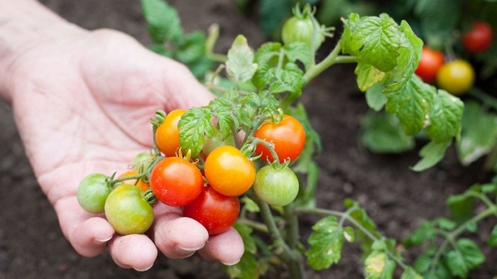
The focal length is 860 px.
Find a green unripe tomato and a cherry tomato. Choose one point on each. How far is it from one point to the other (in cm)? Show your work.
Green unripe tomato: at (128, 210), depth ≈ 41.5 cm
Cherry tomato: at (214, 211), depth ≈ 41.8 cm
Difference in the image plane ≈ 4.1 cm
Depth difference = 41.8 − 41.5 = 0.3 cm
Straight-line distance = √(difference in the image plane² + depth difference²) = √(4.1² + 0.3²) = 4.1 cm
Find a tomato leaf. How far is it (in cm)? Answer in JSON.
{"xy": [405, 59], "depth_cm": 42.2}
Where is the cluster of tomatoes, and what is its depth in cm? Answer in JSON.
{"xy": [199, 177], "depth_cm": 41.0}
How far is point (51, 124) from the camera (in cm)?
52.9
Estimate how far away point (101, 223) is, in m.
0.43
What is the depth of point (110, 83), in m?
0.54
